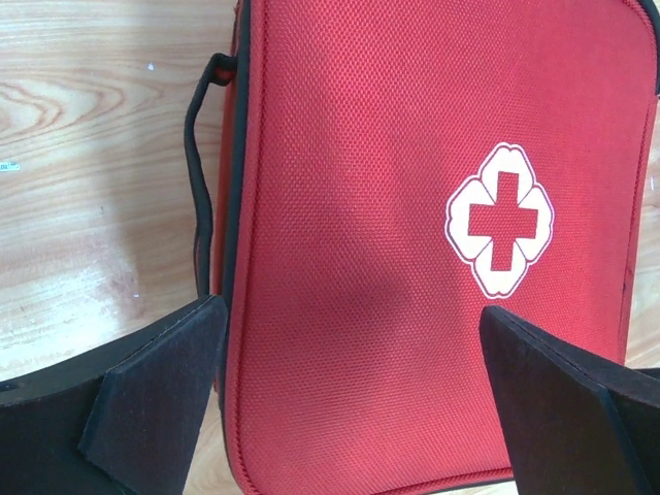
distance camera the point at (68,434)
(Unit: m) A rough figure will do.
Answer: The camera is 0.07 m from the point at (68,434).
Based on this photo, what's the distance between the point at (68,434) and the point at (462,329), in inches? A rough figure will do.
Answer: Roughly 6 in in a straight line.
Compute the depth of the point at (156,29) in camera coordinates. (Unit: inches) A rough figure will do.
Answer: Roughly 9 in from the viewpoint.
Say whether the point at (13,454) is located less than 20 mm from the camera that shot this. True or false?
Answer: false
